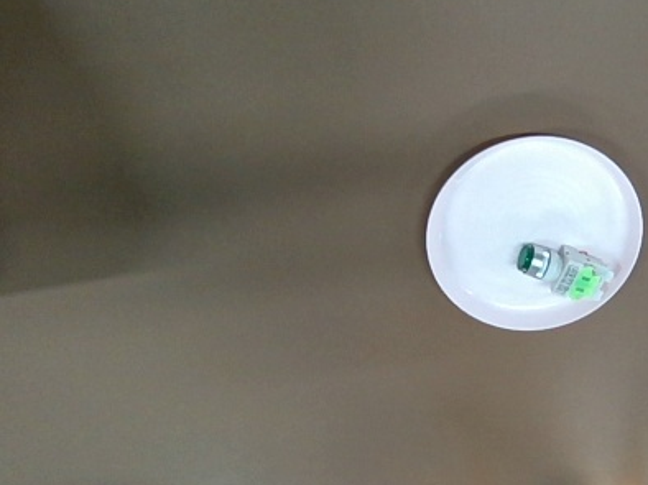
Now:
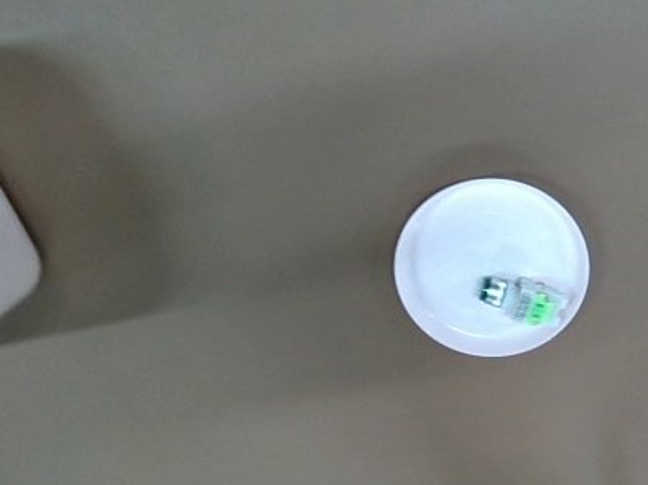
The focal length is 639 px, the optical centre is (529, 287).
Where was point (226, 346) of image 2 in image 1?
[218, 311]
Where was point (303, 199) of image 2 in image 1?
[321, 148]
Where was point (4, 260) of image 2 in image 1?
out of view
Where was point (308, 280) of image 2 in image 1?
[320, 241]
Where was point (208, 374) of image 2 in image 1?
[195, 342]
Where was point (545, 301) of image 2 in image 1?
[591, 274]
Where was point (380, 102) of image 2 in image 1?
[423, 37]
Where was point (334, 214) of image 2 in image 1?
[357, 167]
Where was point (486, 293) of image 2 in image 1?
[528, 263]
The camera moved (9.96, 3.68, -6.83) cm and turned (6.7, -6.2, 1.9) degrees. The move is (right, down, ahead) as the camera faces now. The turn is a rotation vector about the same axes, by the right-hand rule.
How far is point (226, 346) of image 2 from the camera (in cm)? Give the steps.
In image 1: (218, 311)
Lens distortion: small
Without the rotation = (218, 311) rotated by (-6.7, 6.2, -1.9) degrees = (299, 393)
Parallax in x = 299 - 226 = 73 px
Pixels from centre = 299 - 529 = -230 px
Depth = (focal length * move right - pixels from centre * move ahead) / parallax = (639 * 9.96 - (-230) * (-6.83)) / 73 = (6364.44 - 1570.9) / 73 = 4793.54 / 73 = 65.7 cm
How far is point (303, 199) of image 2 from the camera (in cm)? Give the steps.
In image 1: (321, 148)
Lens distortion: small
Without the rotation = (321, 148) rotated by (-6.7, 6.2, -1.9) degrees = (395, 233)
Parallax in x = 395 - 303 = 92 px
Pixels from centre = 395 - 529 = -134 px
Depth = (focal length * move right - pixels from centre * move ahead) / parallax = (639 * 9.96 - (-134) * (-6.83)) / 92 = (6364.44 - 915.22) / 92 = 5449.22 / 92 = 59.2 cm
